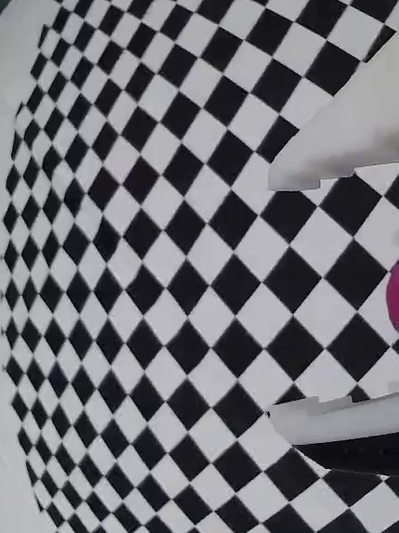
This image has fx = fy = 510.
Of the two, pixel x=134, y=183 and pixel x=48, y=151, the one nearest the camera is pixel x=134, y=183.
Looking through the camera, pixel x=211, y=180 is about 9.3 inches away.
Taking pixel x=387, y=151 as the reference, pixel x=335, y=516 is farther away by 4.1 inches.
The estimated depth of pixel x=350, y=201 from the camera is 7.5 inches.
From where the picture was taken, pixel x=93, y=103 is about 11.6 inches away.
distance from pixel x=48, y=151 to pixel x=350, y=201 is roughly 8.5 inches
